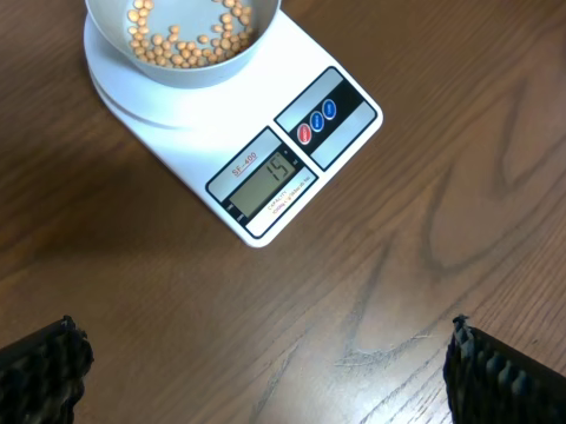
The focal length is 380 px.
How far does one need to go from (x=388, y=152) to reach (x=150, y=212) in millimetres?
196

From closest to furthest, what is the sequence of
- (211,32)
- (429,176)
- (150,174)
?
(211,32)
(150,174)
(429,176)

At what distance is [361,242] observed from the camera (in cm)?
30.2

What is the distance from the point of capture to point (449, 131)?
330 millimetres

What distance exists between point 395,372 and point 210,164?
8.12 inches

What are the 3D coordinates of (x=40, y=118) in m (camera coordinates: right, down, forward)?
(-0.187, -0.072, 0.287)

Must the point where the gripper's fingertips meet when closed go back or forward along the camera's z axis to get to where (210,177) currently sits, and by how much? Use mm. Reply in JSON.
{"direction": "forward", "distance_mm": 178}

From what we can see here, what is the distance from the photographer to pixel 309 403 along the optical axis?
0.903ft

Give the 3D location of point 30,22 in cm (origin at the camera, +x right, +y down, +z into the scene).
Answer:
(-20.5, -15.3, 30.0)

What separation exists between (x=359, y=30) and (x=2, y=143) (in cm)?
30.4

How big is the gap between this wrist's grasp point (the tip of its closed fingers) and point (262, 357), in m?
0.196

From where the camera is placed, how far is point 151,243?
0.922 feet

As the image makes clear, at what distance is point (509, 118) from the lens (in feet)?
1.116

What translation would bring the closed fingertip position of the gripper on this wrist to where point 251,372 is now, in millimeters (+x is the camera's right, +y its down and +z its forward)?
(-18, 82, 179)

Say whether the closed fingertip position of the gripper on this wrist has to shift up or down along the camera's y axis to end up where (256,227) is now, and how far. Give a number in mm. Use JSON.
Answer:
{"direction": "up", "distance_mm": 22}

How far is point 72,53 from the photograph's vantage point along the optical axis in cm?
30.0

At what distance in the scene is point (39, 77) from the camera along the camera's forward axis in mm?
293

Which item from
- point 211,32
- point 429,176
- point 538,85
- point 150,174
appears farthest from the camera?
point 538,85

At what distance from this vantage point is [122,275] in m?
0.274

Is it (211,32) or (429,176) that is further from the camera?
(429,176)

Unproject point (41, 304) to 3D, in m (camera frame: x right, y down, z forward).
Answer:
(-0.171, 0.066, 0.263)

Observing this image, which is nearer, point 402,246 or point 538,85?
point 402,246

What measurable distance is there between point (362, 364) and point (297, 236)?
10.7 centimetres

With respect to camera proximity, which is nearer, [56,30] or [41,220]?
[41,220]

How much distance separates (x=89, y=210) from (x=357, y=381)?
0.236 metres

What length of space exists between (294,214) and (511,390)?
0.704ft

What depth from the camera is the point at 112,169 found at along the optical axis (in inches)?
11.30
